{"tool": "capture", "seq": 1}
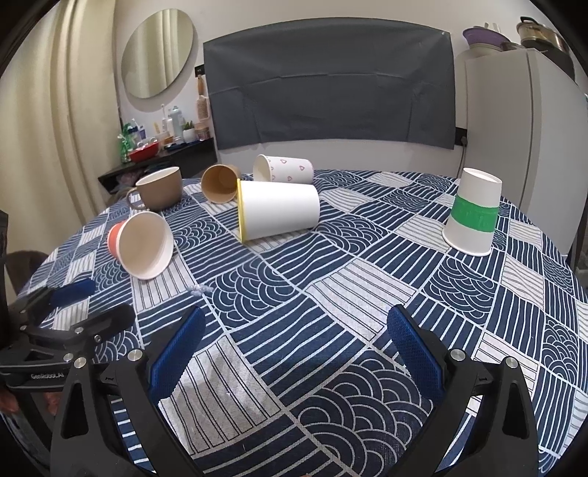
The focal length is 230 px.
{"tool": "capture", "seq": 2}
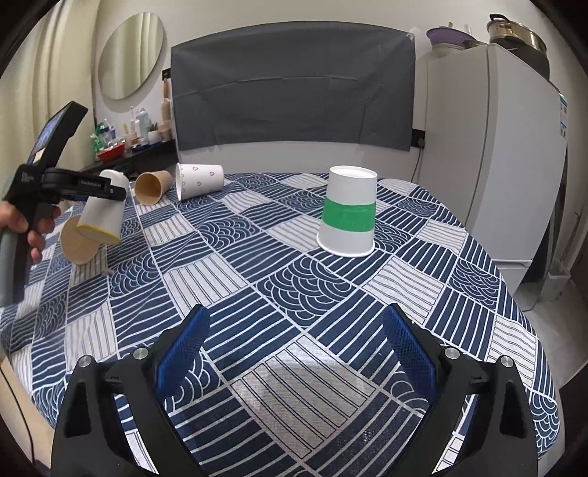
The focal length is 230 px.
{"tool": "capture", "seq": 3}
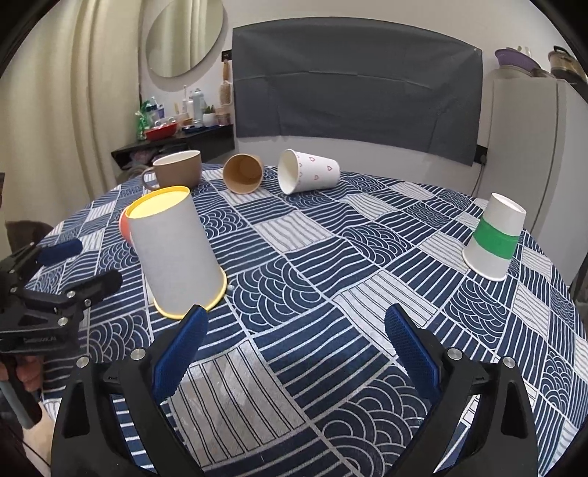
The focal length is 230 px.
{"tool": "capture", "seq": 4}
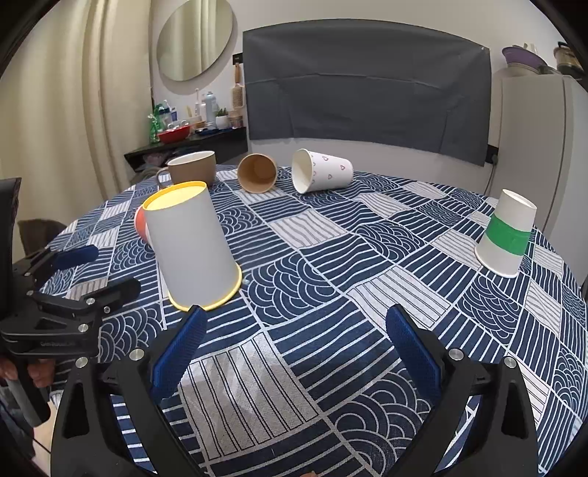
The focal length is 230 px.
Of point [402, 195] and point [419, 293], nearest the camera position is point [419, 293].
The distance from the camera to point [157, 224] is 13.8 centimetres.
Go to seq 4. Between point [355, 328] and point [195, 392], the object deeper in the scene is point [355, 328].
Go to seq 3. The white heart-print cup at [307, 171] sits 33.4 centimetres from the camera.
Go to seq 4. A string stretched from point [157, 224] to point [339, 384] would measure 16.3 centimetres.
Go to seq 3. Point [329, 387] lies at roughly 12.3 centimetres from the camera.
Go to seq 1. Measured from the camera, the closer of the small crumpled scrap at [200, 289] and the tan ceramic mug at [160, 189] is the small crumpled scrap.
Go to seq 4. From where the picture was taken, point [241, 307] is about 17.8 centimetres away.
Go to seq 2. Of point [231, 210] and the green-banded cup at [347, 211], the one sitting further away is point [231, 210].
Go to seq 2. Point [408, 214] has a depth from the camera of 35.0 centimetres.
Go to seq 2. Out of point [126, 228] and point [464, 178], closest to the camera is point [126, 228].
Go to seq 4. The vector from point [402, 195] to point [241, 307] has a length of 33.7 centimetres.
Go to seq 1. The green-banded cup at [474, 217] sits 19.1 centimetres from the camera.
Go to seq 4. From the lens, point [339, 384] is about 12.0 centimetres away.
